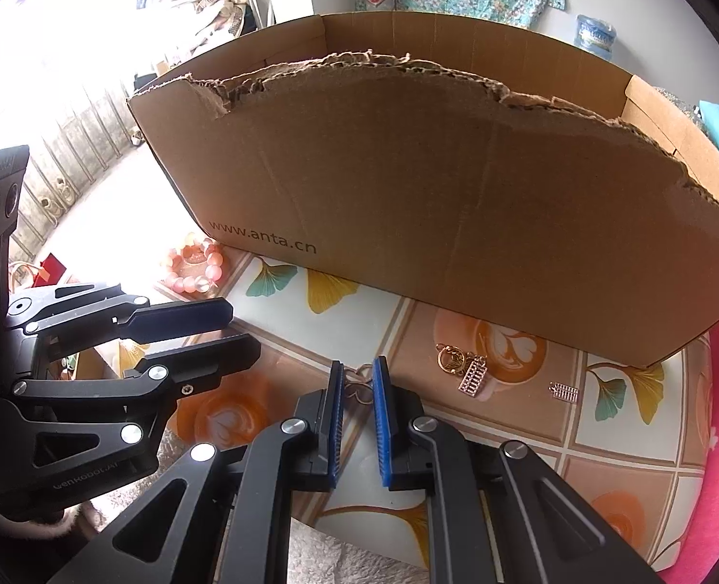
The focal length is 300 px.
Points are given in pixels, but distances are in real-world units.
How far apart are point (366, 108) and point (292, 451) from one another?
0.10m

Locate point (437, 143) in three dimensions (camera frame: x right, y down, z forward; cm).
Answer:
(2.1, -4.1, 7.2)

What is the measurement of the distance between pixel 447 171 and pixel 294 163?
0.177ft

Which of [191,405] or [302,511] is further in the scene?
[191,405]

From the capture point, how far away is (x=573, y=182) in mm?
62

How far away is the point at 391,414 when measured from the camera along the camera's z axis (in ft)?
0.28

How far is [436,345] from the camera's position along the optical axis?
0.14 m

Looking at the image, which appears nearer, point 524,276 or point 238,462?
point 238,462

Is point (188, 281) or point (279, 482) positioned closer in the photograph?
point (279, 482)

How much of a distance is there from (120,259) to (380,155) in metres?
0.23

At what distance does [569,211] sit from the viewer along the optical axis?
0.07m

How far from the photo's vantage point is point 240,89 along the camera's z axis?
0.245ft

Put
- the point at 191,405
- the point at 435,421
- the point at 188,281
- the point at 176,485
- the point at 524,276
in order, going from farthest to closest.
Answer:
the point at 188,281
the point at 191,405
the point at 524,276
the point at 435,421
the point at 176,485

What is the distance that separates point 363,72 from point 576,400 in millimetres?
161

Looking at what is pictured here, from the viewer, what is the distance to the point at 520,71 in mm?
181

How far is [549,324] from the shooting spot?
11.9cm

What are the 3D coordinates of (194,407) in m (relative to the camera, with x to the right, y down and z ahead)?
(-0.084, 0.058, 0.126)

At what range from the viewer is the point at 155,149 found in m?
0.12

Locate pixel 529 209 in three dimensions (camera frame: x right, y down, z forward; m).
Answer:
(0.051, -0.025, 0.077)

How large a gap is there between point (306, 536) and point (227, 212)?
16.3 cm

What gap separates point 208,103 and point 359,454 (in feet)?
0.50

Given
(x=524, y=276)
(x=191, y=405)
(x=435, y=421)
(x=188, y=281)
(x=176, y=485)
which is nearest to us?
(x=176, y=485)

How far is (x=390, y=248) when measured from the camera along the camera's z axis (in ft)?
0.40
